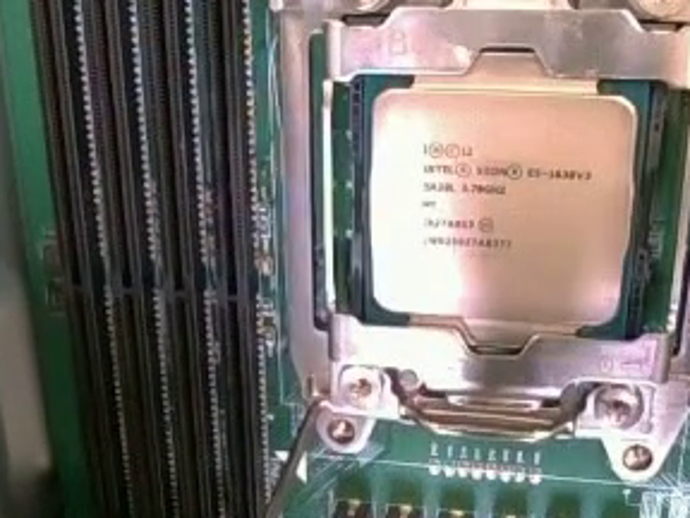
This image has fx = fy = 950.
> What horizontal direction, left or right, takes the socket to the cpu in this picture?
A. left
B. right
B.
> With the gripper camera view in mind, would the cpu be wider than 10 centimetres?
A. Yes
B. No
B.
